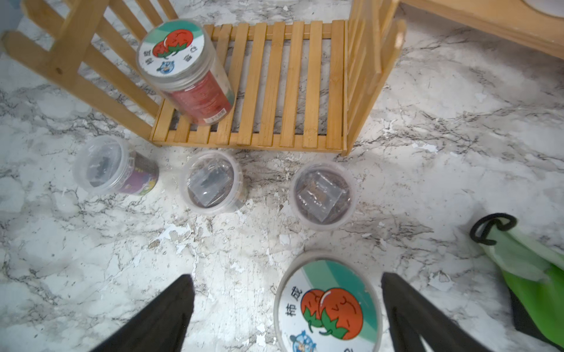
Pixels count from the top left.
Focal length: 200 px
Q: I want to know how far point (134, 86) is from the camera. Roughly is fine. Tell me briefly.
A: Its depth is about 261 millimetres.
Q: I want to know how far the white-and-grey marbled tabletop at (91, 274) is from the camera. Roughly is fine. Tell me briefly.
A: Its depth is about 266 millimetres.
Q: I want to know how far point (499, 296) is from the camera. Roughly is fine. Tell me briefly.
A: Its depth is about 218 millimetres.
